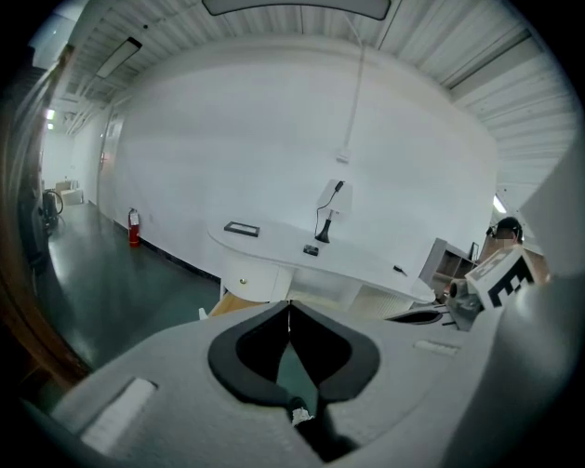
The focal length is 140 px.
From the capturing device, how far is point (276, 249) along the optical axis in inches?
22.07

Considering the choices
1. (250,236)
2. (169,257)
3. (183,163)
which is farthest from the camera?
(169,257)

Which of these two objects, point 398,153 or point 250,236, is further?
point 398,153

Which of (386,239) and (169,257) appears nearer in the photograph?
(386,239)

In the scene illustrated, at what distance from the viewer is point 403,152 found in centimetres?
80.6

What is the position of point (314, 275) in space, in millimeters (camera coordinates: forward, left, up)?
(1088, -178, -336)

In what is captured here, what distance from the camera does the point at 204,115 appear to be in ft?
2.898

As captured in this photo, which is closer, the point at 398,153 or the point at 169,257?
the point at 398,153

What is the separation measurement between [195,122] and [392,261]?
2.081 metres

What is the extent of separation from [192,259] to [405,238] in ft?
6.272

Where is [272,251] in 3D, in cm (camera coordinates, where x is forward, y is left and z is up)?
(53.4, 7.9, -6.8)

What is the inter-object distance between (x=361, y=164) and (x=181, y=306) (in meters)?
1.722

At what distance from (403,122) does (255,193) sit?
1.300m

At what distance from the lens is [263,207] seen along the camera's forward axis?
1016 mm

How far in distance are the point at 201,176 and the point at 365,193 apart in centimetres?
130.6

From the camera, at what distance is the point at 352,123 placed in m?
0.810

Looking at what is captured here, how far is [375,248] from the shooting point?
0.991 metres

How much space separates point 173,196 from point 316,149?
134.6 cm

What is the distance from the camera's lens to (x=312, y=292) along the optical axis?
1.122 metres

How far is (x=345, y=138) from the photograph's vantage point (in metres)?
0.844

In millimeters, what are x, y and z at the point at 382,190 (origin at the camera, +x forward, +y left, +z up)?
(894, -657, 318)

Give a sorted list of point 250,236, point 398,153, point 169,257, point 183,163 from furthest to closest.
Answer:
point 169,257, point 183,163, point 398,153, point 250,236

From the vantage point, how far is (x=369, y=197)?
36.15 inches
